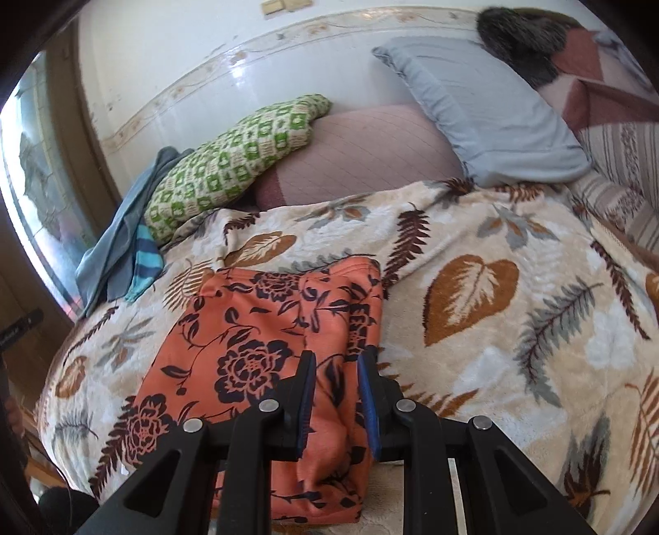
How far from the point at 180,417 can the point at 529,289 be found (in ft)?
1.287

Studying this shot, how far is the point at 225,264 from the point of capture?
1.479 feet

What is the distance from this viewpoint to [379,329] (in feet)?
0.721

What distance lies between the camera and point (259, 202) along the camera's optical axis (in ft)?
2.136

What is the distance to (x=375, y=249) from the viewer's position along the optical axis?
0.378 meters

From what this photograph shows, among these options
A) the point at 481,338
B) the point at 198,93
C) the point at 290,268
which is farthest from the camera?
the point at 198,93

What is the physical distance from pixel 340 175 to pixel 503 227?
0.385 m

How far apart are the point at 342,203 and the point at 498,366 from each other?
42.7 centimetres

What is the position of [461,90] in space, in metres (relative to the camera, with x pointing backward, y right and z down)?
(-0.371, 0.277, -0.436)

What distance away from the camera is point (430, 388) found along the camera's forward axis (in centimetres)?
20.0

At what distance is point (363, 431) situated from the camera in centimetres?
14.5

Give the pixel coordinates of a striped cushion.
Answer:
(621,164)

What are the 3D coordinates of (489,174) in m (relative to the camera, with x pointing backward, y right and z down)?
(-0.377, 0.293, -0.218)

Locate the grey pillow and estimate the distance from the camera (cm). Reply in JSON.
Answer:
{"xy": [486, 119], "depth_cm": 35.5}

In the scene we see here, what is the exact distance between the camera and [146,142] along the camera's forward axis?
2.606 ft

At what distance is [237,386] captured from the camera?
0.188 metres

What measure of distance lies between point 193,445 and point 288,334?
166mm

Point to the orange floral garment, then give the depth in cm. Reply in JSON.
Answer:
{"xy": [255, 337], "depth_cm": 22.7}

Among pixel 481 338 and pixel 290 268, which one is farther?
pixel 290 268

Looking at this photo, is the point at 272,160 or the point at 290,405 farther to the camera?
the point at 272,160

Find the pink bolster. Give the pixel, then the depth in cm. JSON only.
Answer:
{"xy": [363, 152], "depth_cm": 53.4}
